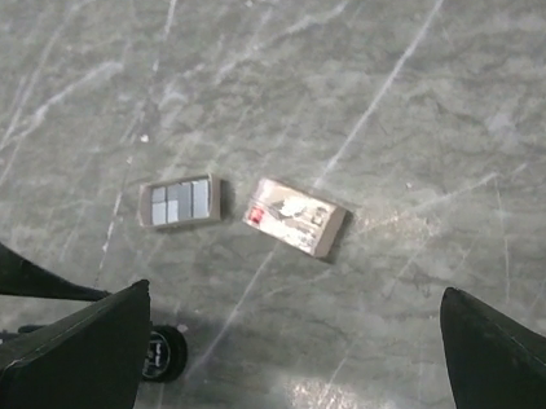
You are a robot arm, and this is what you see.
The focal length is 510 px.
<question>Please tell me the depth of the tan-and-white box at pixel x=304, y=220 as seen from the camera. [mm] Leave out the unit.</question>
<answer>292</answer>
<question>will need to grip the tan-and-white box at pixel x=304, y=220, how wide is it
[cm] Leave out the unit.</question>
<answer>3</answer>
